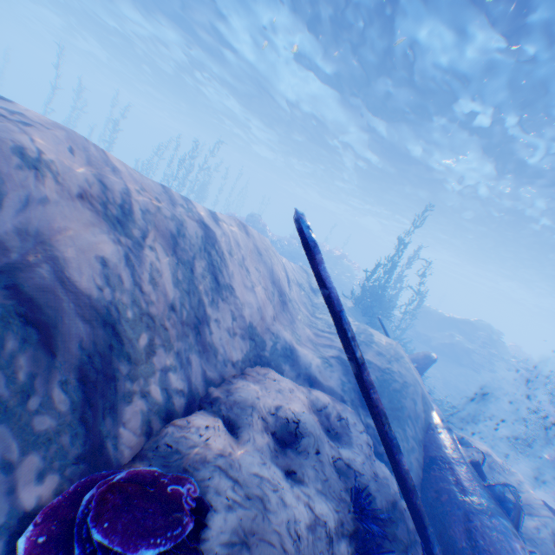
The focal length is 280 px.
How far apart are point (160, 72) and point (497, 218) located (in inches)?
1481

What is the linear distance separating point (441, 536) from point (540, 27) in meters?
13.8

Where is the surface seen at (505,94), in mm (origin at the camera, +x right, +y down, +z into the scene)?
(9363, -7544, 11414)

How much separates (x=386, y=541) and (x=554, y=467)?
1757cm

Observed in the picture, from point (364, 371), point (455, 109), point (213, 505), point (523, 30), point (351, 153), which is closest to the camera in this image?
point (213, 505)

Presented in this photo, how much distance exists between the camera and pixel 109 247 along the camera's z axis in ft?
11.0

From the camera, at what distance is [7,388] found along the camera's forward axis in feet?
7.39

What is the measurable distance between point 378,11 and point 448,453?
1505cm

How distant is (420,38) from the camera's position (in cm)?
1098

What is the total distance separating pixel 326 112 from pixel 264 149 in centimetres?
2277

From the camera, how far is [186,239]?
187 inches

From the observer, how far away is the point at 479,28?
946cm

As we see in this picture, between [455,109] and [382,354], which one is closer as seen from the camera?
[382,354]

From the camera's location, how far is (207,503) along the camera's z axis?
2.64m

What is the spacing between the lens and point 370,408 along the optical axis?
12.4ft

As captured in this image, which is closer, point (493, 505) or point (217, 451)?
point (217, 451)

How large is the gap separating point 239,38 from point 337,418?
21622 mm

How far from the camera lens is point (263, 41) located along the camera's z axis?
16359 mm

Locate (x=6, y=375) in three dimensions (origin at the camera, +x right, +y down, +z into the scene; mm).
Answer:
(-2205, 801, 2258)

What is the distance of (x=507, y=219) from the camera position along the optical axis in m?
22.3

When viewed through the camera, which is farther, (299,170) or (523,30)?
(299,170)

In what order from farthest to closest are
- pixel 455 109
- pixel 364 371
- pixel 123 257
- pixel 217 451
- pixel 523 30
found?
pixel 455 109 > pixel 523 30 > pixel 364 371 > pixel 123 257 > pixel 217 451

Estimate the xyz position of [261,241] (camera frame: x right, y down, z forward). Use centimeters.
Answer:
(-46, -103, 798)
